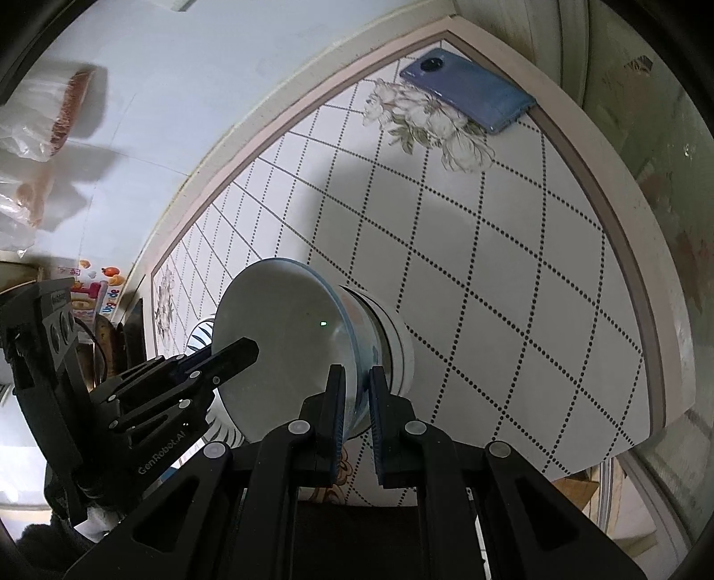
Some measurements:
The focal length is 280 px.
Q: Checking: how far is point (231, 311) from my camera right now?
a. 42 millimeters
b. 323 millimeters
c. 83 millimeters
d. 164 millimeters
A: d.
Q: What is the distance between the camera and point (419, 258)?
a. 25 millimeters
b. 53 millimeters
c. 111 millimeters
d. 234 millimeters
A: d.
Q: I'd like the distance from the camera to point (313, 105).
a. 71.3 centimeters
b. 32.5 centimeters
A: b.
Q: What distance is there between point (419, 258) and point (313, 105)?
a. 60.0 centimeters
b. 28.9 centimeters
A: b.
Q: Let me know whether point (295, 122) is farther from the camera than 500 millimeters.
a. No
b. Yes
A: a.
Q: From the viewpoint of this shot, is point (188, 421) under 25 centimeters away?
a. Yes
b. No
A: a.
